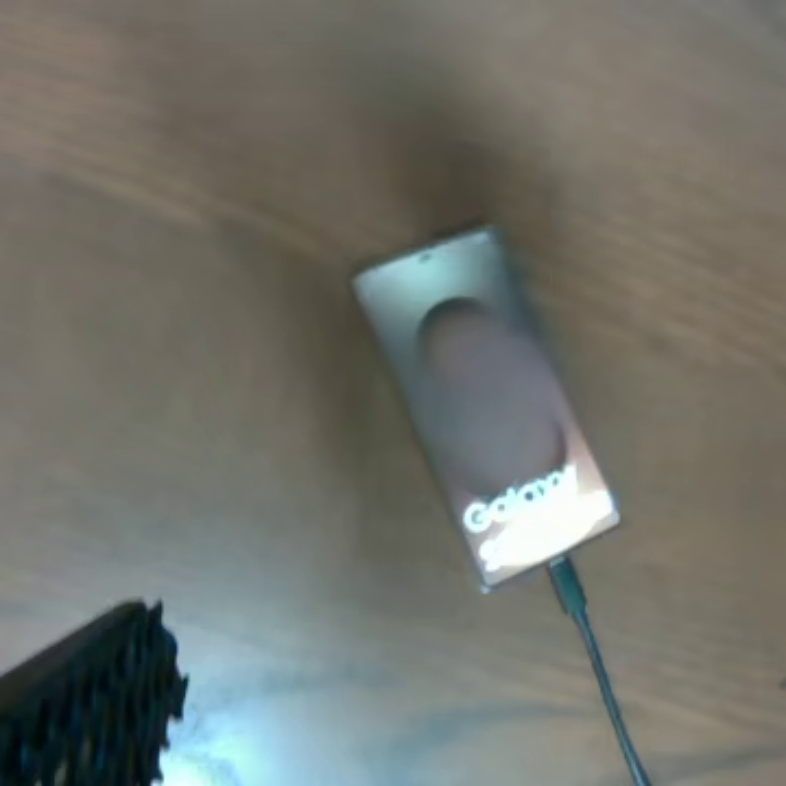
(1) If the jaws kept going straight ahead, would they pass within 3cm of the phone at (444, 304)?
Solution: No.
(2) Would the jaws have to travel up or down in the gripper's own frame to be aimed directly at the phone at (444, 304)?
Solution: Down.
